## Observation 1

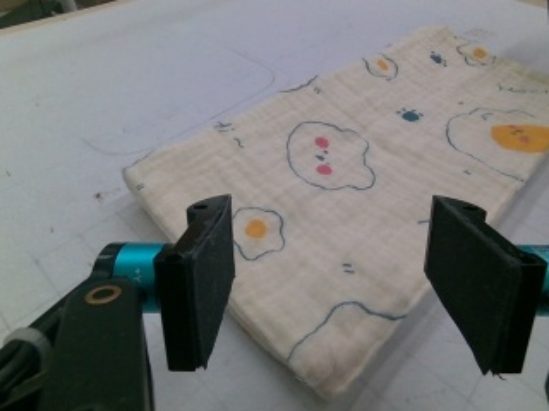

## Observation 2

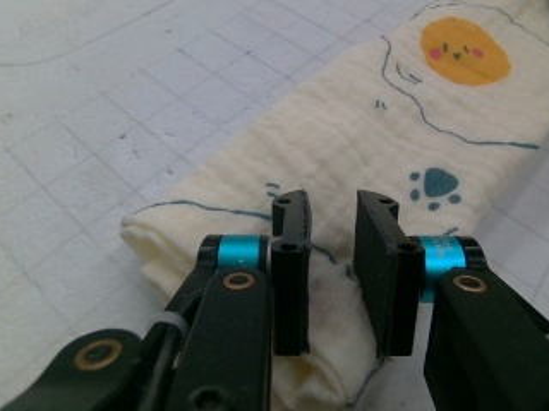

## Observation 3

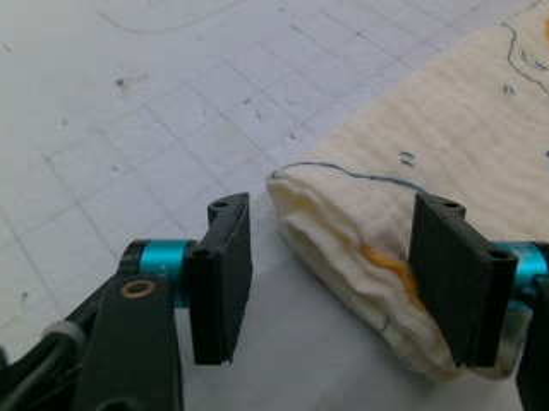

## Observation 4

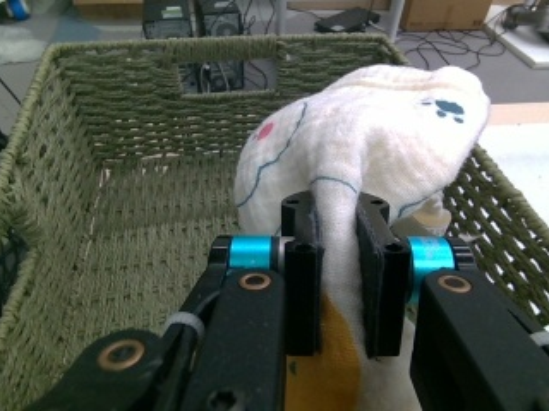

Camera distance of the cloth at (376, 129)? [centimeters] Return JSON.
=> {"value_cm": 12.1}
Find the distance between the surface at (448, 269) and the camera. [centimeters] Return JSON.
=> {"value_cm": 7.3}
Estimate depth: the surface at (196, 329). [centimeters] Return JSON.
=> {"value_cm": 6.4}
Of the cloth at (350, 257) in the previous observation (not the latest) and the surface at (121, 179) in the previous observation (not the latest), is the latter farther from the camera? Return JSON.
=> {"value": true}
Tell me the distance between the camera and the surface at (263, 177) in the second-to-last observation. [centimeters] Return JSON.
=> {"value_cm": 12.5}
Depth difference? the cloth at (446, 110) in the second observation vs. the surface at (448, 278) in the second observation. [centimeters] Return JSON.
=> {"value_cm": 4.3}
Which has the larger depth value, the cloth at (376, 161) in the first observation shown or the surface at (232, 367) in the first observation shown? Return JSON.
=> {"value": "cloth at (376, 161) in the first observation shown"}
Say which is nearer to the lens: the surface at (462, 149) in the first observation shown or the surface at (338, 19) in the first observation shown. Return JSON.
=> {"value": "surface at (462, 149) in the first observation shown"}
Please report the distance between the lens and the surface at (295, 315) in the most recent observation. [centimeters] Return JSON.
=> {"value_cm": 8.1}
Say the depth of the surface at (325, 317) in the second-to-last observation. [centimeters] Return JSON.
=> {"value_cm": 10.0}
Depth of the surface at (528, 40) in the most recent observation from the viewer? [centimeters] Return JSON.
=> {"value_cm": 207.8}
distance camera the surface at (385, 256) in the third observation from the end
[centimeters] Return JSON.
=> {"value_cm": 7.1}
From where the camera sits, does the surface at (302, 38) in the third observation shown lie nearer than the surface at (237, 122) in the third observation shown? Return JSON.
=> {"value": false}
